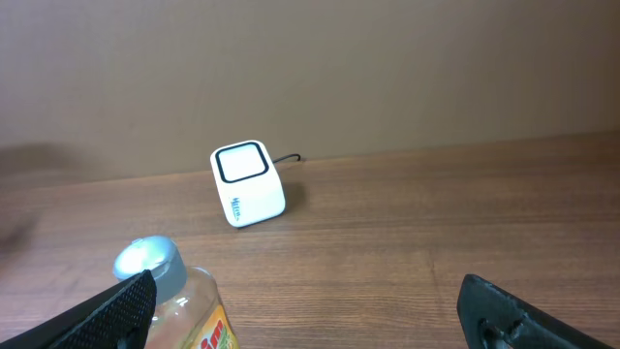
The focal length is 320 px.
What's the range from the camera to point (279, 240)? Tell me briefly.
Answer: Point (279, 240) lies at roughly 16.5in from the camera.
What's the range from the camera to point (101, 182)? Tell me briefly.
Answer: Point (101, 182) lies at roughly 27.7in from the camera.
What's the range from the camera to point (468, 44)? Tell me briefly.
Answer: Point (468, 44) lies at roughly 19.9in from the camera.
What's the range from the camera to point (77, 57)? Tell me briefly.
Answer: Point (77, 57) lies at roughly 23.2in from the camera.
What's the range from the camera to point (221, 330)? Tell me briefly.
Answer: Point (221, 330) lies at roughly 7.5in from the camera.
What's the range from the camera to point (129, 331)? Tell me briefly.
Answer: Point (129, 331) lies at roughly 3.2in from the camera.
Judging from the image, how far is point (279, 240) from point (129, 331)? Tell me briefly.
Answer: The Euclidean distance from point (279, 240) to point (129, 331) measures 13.4in.
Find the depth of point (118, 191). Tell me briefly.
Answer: The range from the camera to point (118, 191) is 25.6in.
